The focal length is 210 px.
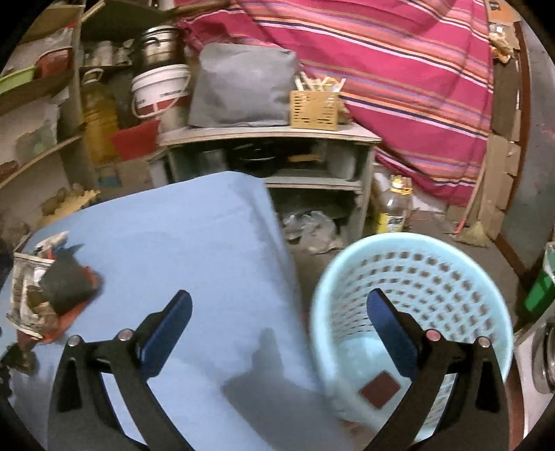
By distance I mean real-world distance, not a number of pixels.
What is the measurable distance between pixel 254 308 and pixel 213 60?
2.843ft

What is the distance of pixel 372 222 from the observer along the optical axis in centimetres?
105.4

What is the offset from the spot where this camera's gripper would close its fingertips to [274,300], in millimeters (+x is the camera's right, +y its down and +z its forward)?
(-5, 37, 78)

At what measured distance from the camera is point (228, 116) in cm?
74.0

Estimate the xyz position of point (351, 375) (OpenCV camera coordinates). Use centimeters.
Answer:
(13.3, 26.8, 30.2)

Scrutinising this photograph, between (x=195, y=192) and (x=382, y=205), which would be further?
(x=382, y=205)

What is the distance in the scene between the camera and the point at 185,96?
0.81m

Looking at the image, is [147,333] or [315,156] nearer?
[147,333]

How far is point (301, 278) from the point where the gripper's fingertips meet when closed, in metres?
0.78

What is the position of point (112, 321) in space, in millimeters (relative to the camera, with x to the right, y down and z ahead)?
(-193, 109, 175)

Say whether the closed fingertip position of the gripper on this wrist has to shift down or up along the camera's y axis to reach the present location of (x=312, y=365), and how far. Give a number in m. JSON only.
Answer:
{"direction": "down", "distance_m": 0.079}

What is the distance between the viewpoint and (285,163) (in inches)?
32.64

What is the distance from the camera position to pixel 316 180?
79.0cm

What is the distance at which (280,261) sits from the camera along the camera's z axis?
11.01 inches

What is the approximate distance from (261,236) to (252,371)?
0.18 metres

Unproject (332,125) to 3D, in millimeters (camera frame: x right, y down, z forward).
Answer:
(177, -331, 625)

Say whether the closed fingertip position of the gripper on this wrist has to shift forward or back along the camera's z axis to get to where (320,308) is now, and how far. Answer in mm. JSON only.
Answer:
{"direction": "forward", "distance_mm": 44}

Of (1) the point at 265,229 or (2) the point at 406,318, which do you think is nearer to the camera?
(2) the point at 406,318

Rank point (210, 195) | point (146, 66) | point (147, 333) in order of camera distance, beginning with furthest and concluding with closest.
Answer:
1. point (146, 66)
2. point (210, 195)
3. point (147, 333)

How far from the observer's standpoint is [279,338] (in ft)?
0.57

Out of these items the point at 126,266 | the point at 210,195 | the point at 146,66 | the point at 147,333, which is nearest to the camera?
the point at 147,333

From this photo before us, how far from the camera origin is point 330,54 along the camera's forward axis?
0.71 metres

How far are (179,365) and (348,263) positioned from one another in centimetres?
20.2

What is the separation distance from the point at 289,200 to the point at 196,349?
896 mm

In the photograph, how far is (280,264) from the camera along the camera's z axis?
10.59 inches

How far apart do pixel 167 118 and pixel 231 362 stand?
3.332 ft

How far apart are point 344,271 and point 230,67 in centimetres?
77.9
